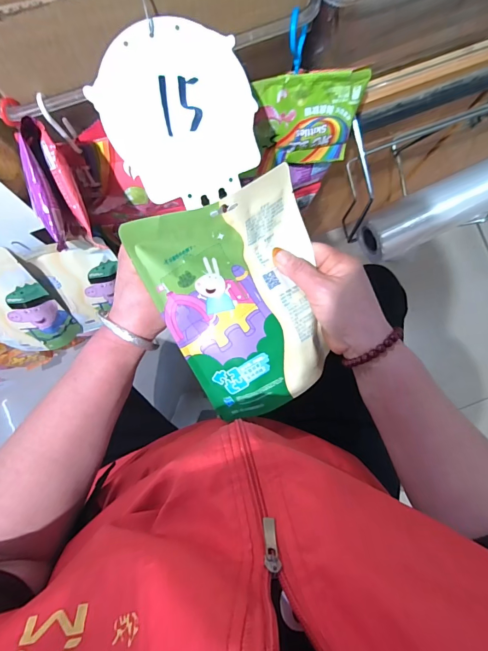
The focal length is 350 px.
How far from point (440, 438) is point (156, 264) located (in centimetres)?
28.2

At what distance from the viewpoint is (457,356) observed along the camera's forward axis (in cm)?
102.2

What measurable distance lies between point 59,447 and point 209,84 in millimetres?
314

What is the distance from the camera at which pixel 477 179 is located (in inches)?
19.93

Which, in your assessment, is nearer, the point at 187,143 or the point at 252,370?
the point at 187,143

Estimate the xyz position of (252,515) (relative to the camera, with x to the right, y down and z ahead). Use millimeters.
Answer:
(5, 111, 208)

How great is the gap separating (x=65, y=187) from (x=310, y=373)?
0.268m

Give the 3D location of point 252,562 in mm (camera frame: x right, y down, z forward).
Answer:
(5, 120, 180)

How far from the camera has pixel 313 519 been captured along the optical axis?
0.195m

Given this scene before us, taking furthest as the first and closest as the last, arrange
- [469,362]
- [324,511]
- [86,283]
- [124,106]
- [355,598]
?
[469,362] → [86,283] → [124,106] → [324,511] → [355,598]

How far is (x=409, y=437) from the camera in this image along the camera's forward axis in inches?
12.45

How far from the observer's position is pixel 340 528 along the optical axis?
0.186 meters

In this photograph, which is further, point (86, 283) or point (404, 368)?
point (86, 283)

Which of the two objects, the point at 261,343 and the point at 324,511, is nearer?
the point at 324,511

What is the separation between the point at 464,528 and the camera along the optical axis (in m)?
0.289

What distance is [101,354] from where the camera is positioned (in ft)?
1.011

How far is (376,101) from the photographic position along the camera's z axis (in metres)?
0.444

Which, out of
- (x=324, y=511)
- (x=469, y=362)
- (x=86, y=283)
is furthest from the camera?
(x=469, y=362)

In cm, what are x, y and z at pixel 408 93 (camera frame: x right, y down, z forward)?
(20.7, -29.3, 44.8)

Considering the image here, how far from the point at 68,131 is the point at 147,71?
0.109m

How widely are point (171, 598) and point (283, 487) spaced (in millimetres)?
96

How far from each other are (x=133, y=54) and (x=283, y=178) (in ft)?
0.485

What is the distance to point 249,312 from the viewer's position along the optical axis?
0.319 metres
